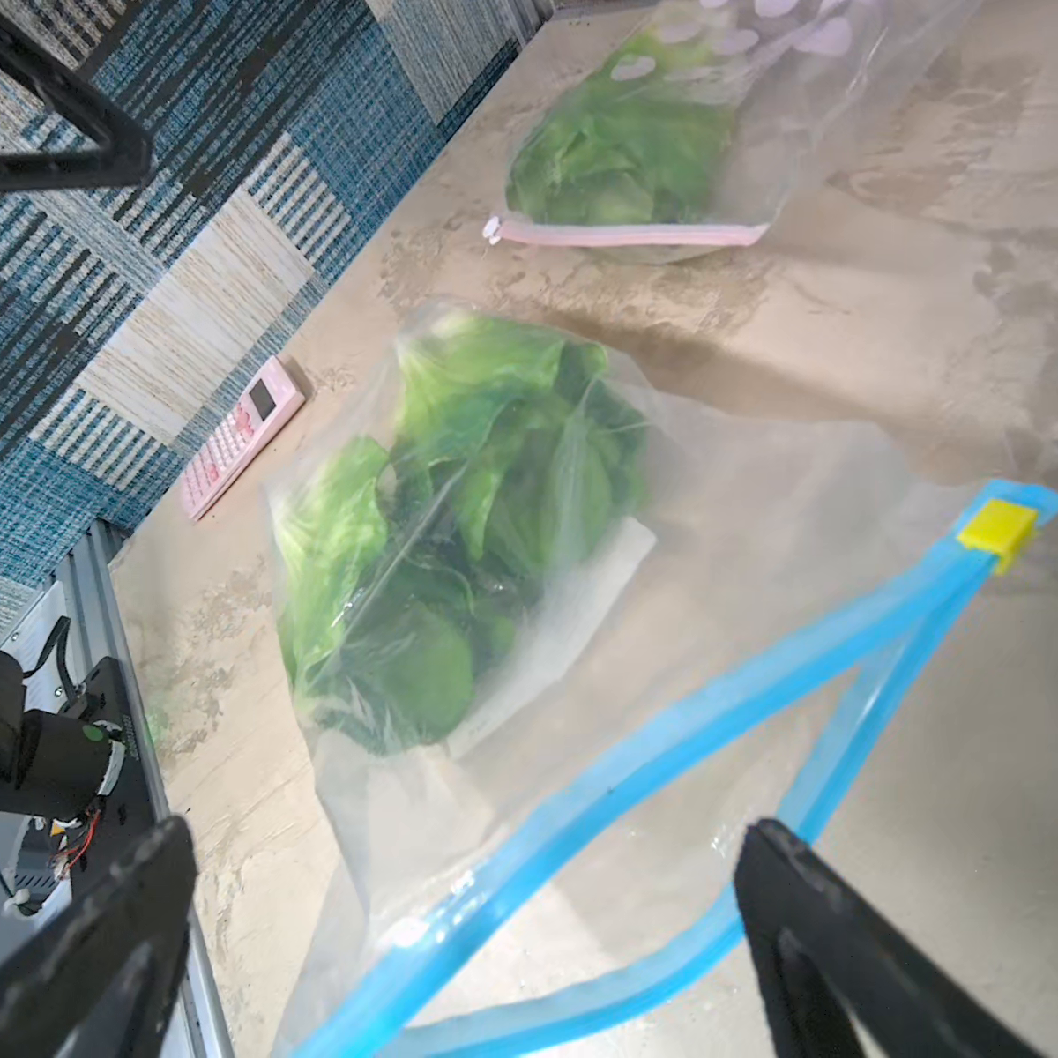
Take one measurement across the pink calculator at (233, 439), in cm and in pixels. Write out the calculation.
Physical size ≈ 15.2 cm
Opposite edges: (181, 498), (289, 377)
Size in pixels = sqrt((289 - 181)^2 + (498 - 377)^2) = 162 px
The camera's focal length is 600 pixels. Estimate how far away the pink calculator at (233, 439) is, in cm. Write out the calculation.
Distance from the camera = focal length * physical size / size in pixels = 600 * 15.2 / 162 = 56.3 cm
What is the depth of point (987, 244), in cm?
27.8
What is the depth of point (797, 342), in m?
0.307
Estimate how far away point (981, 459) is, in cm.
24.1
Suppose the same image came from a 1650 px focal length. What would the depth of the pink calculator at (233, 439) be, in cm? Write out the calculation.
Distance from the camera = focal length * physical size / size in pixels = 1650 * 15.2 / 162 = 154.8 cm
